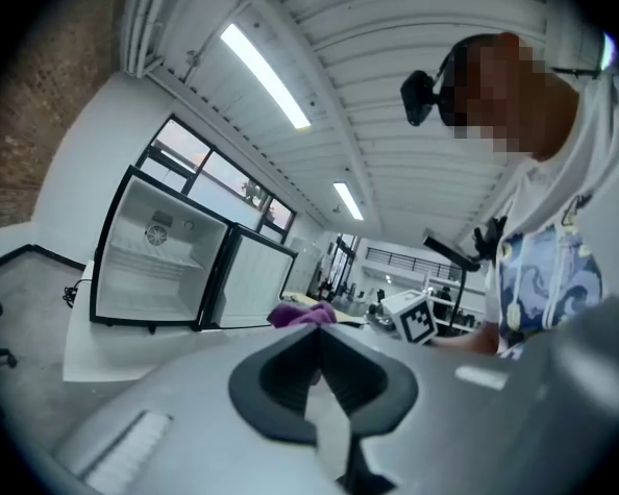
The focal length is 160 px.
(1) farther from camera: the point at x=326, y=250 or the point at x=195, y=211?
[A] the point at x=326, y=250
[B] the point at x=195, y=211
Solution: [A] the point at x=326, y=250
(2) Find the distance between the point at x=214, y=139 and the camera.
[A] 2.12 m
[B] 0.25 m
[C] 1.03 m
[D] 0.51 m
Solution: [A] 2.12 m
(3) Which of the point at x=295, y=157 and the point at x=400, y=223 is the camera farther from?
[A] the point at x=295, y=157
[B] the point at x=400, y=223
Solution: [B] the point at x=400, y=223
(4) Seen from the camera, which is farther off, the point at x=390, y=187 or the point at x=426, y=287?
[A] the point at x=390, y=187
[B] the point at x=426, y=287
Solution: [B] the point at x=426, y=287
